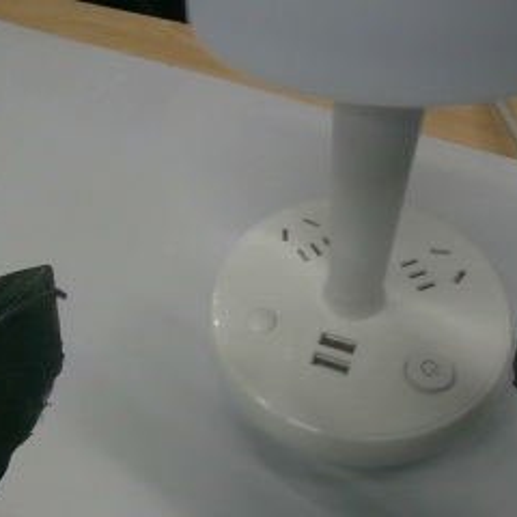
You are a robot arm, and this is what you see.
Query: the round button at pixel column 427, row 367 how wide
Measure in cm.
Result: 1.6
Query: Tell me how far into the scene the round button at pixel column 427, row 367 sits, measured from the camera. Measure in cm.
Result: 16.6
